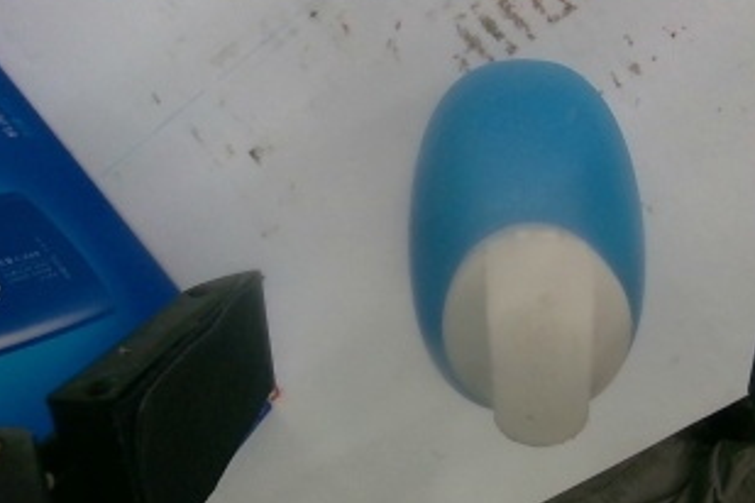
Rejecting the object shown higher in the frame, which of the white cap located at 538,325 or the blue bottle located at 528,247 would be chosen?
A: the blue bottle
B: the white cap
B
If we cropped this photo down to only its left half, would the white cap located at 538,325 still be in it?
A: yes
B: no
B
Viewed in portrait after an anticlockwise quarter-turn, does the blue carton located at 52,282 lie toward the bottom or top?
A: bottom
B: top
A
